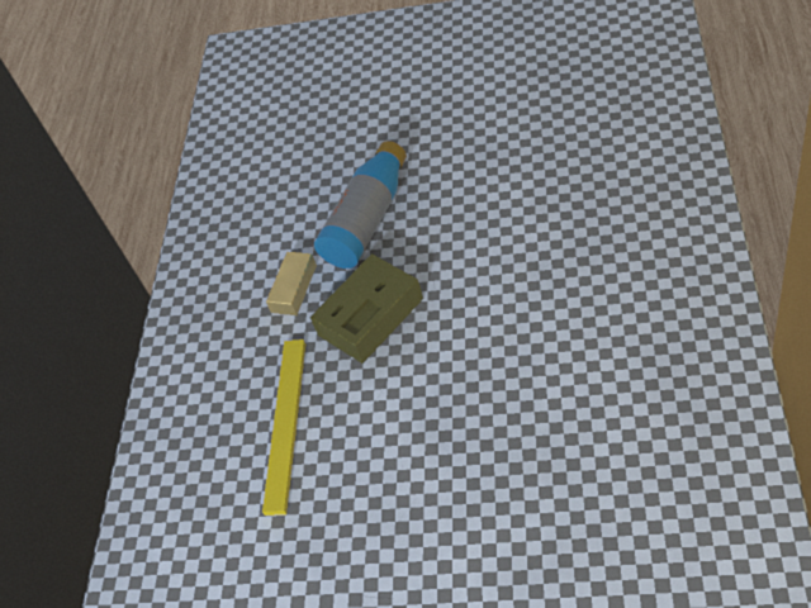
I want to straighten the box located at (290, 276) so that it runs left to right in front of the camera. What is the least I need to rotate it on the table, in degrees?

75

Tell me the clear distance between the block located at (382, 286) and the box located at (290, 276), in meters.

0.03

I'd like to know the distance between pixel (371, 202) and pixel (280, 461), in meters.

0.27

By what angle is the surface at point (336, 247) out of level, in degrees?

89

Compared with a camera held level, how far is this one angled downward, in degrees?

51

